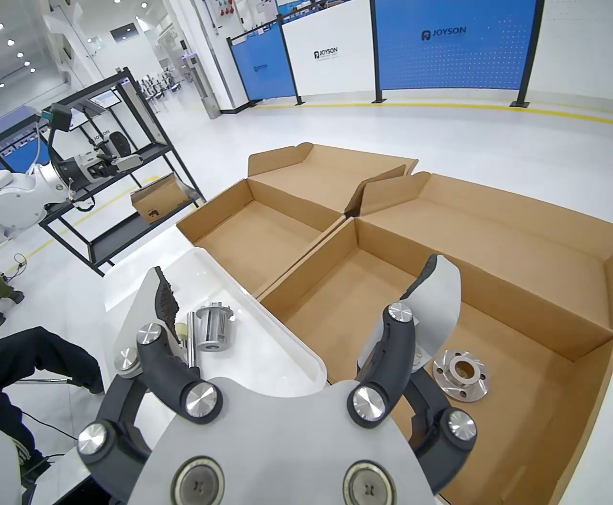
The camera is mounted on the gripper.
Operator: How far is it from the flange at pixel (461,373) over to point (133,268)? Round it. Tell me briefly.
Robot: About 2 feet apart.
Operator: Which one is farther, camera-wise: the flange at pixel (461,373) or point (361,80)? Answer in a sentence.
Robot: Point (361,80) is further away.
Operator: From the camera, how far is point (420,78)? Round it. Tell me briefly.
Robot: 8 feet or so.
Operator: depth check: point (510,360) vs point (286,40), which is farther
Answer in a sentence.
Robot: Point (286,40) is deeper.
